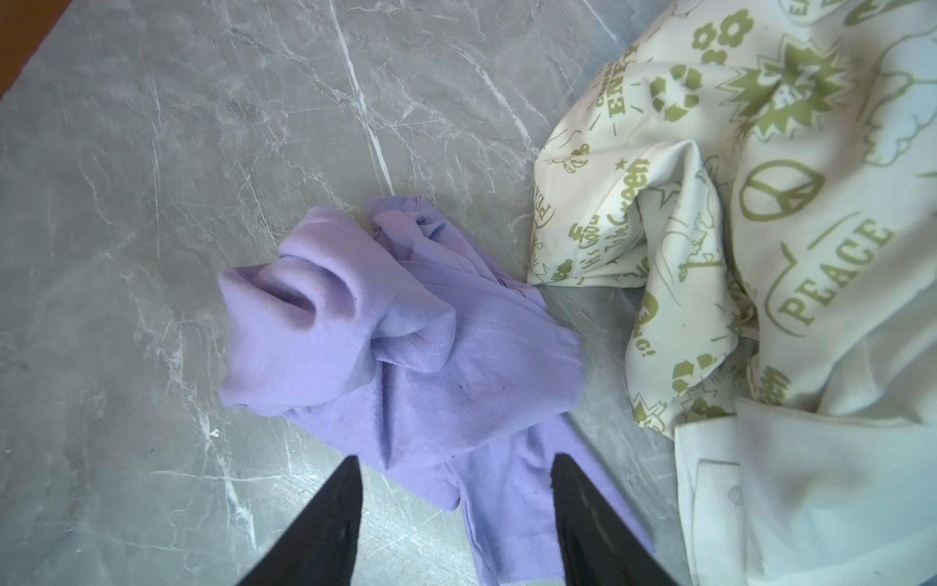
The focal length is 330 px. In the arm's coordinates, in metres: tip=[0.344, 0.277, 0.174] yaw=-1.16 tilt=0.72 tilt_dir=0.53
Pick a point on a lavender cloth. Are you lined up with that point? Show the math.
Lavender cloth: at (440, 369)
Spot straight below the gripper: (469, 427)
Error right in the image ≈ -0.017 m
Error up in the image ≈ 0.027 m
Image right, in the arm's axes = (cos(yaw), sin(yaw)) = (cos(-1.16), sin(-1.16)) = (0.399, -0.917)
Image up, in the arm's axes = (-sin(yaw), cos(yaw)) = (0.917, 0.399)
Move = error right · image right + error up · image up = -0.017 · (0.399, -0.917) + 0.027 · (0.917, 0.399) = (0.018, 0.026) m
Target = tip + move = (0.344, 0.277) + (0.018, 0.026) = (0.362, 0.303) m
Distance to move = √(0.018² + 0.026²) = 0.032 m
Lined up (within 0.02 m)? 0.032 ≥ 0.02, so no
